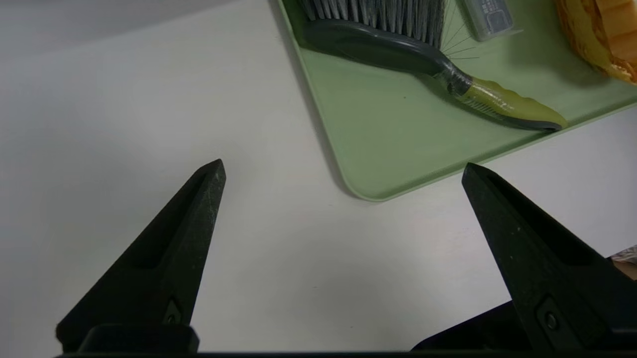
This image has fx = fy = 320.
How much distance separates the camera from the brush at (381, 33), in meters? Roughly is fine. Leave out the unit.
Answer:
0.27
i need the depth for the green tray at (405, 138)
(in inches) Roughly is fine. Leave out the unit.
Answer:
12
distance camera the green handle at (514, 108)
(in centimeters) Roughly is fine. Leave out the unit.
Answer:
30
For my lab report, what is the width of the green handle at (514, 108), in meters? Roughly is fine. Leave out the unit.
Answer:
0.03
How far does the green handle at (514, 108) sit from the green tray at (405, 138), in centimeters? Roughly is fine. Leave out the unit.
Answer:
10
